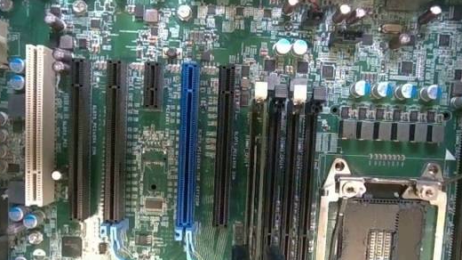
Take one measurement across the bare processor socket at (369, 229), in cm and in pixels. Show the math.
Physical size ≈ 7.7 cm
Edges: (318, 225), (443, 236)
Size in pixels = √((443 − 318)² + (236 − 225)²) = 125 px
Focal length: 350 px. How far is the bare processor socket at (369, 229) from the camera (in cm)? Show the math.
Depth = focal length × physical size / size in pixels = 350 × 7.7 / 125 = 21.6 cm
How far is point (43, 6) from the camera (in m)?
0.191
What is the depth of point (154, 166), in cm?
20.1
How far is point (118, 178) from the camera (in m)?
0.193
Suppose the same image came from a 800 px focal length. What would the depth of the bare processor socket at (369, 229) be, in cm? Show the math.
Depth = focal length × physical size / size in pixels = 800 × 7.7 / 125 = 49.3 cm
